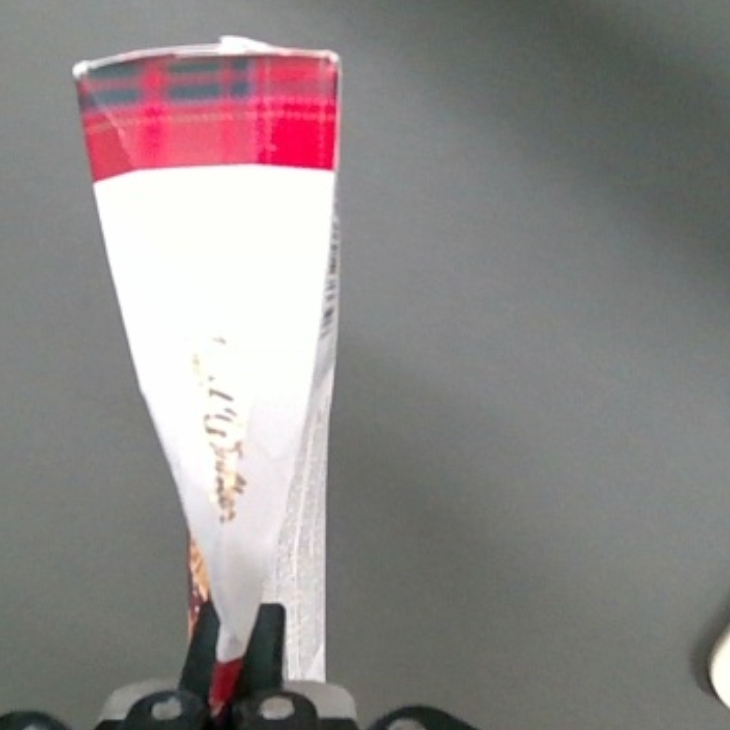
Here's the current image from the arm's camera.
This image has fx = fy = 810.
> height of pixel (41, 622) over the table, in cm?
about 0.0 centimetres
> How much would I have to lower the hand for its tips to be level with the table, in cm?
about 41.1 centimetres
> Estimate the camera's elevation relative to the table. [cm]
about 56.1 centimetres
